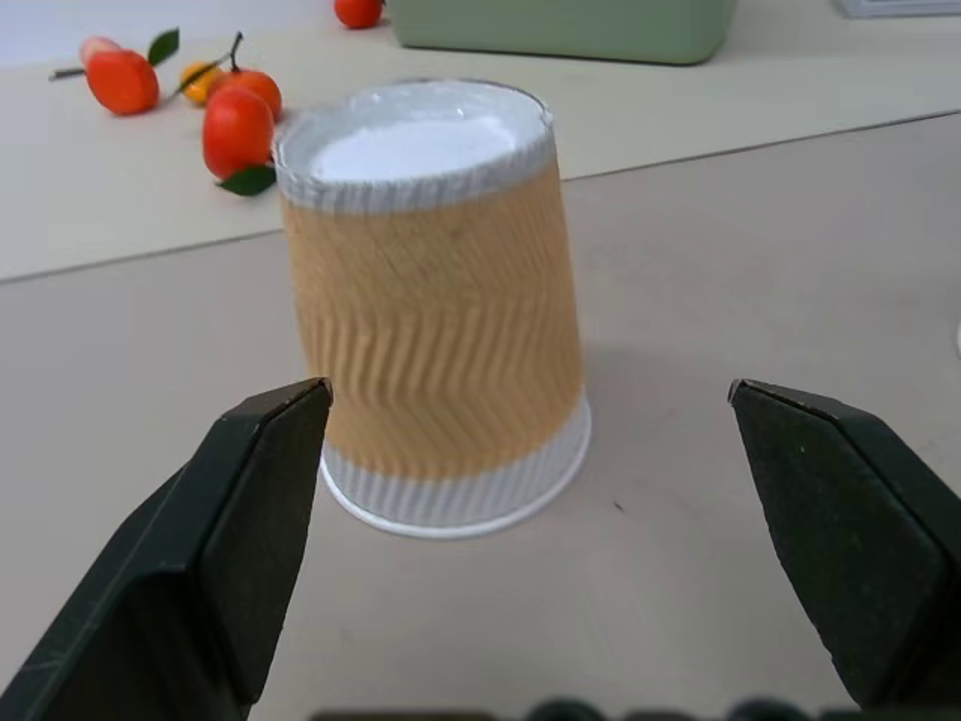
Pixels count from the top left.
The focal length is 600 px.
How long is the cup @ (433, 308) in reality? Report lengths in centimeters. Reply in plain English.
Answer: In real life, the cup @ (433, 308) is about 11 centimeters long.
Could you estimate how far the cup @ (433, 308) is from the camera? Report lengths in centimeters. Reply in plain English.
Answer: The cup @ (433, 308) appears at a camera distance of 13 centimeters.
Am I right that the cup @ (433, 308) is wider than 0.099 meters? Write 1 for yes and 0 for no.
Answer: 0
